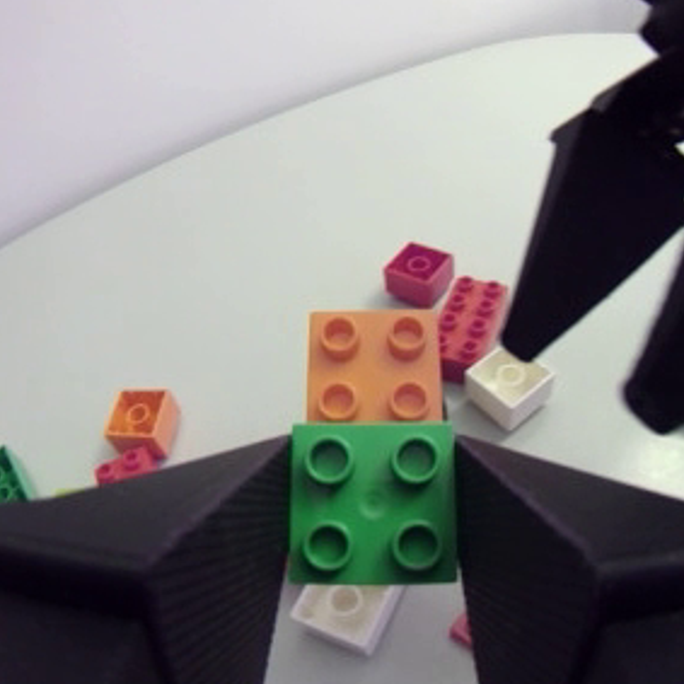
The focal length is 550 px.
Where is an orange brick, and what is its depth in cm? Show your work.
Location: (371, 368)
Edges: (308, 364), (438, 364)
Apparent span = 438 − 308 = 130 px
Actual span ≈ 3.1 cm
Distance = focal length × actual span ÷ apparent span = 550 × 3.1 ÷ 130 = 13.1 cm
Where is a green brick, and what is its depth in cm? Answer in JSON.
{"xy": [373, 501], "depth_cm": 9.9}
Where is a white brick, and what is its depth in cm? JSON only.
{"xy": [339, 612], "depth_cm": 18.3}
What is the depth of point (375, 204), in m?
0.423
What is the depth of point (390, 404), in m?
0.122
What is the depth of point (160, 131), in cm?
54.6
